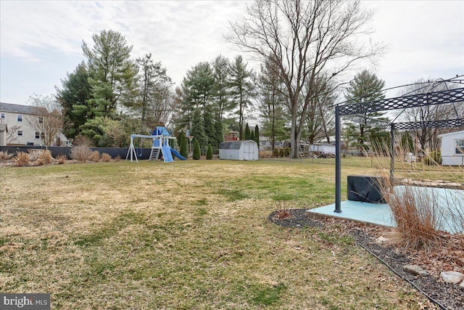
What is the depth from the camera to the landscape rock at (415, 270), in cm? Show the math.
Opposite edges: (404, 265), (427, 275)
Real size across the line of sight ~ 21.5 cm
Apparent size = sqrt((427 - 404)**2 + (275 - 265)**2) = 25 px
Focal length ~ 240 px
Depth = focal length * real size / apparent size = 240 * 21.5 / 25 = 206.4 cm
